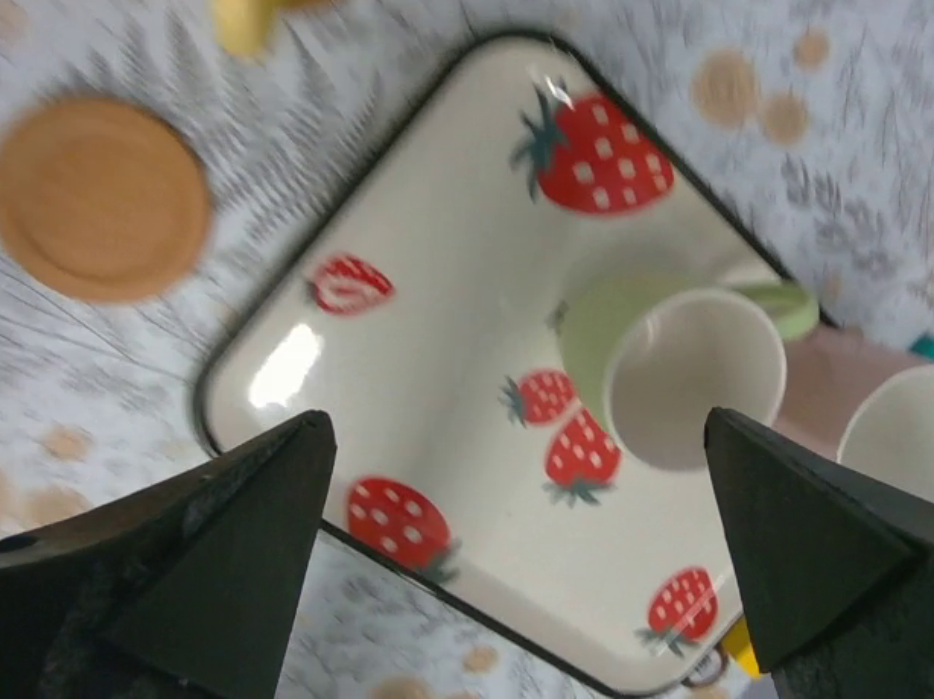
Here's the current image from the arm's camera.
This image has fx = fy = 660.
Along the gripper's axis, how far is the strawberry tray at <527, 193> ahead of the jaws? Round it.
19 centimeters
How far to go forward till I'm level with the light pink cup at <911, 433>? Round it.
9 centimeters
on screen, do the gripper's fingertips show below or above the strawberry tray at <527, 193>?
Below
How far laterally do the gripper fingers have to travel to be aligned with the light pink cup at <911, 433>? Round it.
19 centimeters right
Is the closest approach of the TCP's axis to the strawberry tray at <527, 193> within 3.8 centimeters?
Nope
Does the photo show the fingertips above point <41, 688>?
Yep
